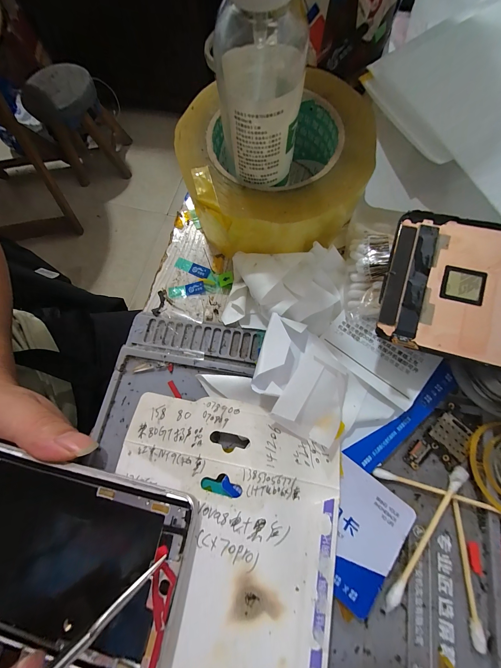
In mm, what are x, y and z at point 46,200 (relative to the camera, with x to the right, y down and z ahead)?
(-1028, -674, 1180)

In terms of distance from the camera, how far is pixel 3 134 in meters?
1.079

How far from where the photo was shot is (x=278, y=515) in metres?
0.124

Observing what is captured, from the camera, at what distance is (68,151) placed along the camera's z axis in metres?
1.068

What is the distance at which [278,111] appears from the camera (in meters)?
0.102

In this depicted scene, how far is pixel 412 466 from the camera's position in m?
0.133

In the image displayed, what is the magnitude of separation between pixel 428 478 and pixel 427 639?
69 mm

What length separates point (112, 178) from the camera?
1.159 m

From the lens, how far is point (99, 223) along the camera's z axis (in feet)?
3.562

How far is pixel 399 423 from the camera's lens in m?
0.135

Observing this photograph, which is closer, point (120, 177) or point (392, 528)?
point (392, 528)

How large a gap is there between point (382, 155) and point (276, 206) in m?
0.114

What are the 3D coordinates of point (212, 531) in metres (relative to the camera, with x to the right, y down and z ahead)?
(-0.020, 0.100, 0.124)

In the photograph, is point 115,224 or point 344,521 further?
point 115,224

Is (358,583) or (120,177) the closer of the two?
(358,583)

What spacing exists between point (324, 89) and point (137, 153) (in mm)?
1382

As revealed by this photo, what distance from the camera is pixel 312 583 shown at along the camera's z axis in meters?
0.115

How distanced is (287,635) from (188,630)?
0.151ft

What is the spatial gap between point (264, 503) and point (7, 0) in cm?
167.8

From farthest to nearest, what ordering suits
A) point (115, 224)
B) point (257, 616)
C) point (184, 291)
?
point (115, 224)
point (184, 291)
point (257, 616)

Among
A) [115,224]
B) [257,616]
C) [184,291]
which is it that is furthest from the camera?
[115,224]

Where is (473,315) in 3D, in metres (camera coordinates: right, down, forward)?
(0.108, -0.009, 0.118)

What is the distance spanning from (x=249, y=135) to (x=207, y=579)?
0.708ft
